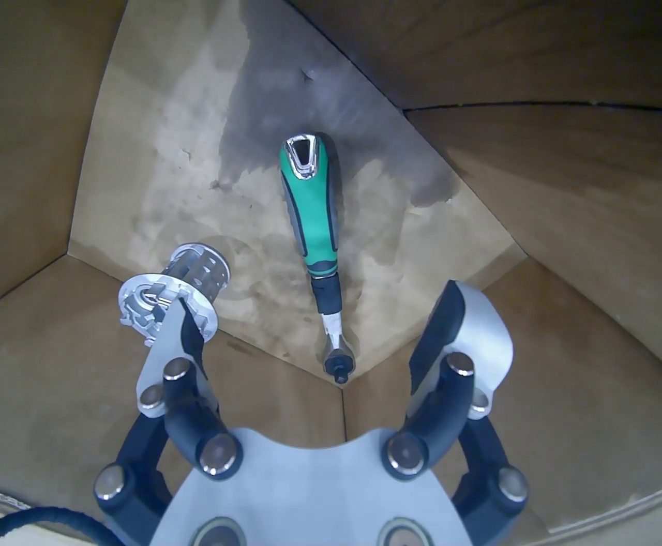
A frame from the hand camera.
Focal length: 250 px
<question>What's the camera's distance to the cardboard box at column 518, row 181 in mm? A rough figure will do. Number only.</question>
<answer>95</answer>
<question>is the green-handled ratchet at column 310, row 206 further away than 60 millimeters from cam
Reply YES or NO.</question>
<answer>YES</answer>
<question>Say the depth of the surface at column 334, row 20. Give it in mm. A rough figure will do. Number only.</question>
<answer>96</answer>
<question>Where along the depth axis is the surface at column 92, row 104, counting from the camera in mm? A rough figure will do. Number only.</question>
<answer>129</answer>
<question>is the surface at column 359, row 172 closer than 200 millimeters to the camera
Reply YES or NO.</question>
<answer>YES</answer>
<question>Depth comparison between the surface at column 367, row 281 and the surface at column 362, row 82: which is farther?</question>
<answer>surface at column 367, row 281</answer>
<question>How far away does the surface at column 481, row 469 sit from the point where this was shot in mm? A rough figure will do. Number only.</question>
<answer>65</answer>
<question>What is the depth value of the surface at column 425, row 408 in mm? A rough figure will do. Number only.</question>
<answer>69</answer>
